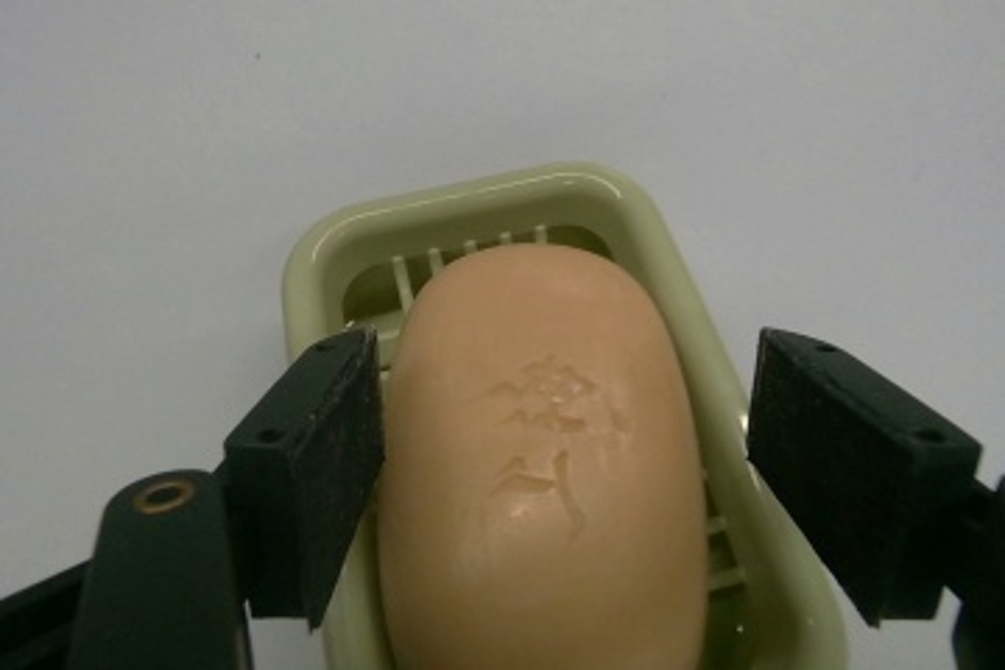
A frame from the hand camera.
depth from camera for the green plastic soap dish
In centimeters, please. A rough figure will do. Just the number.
11

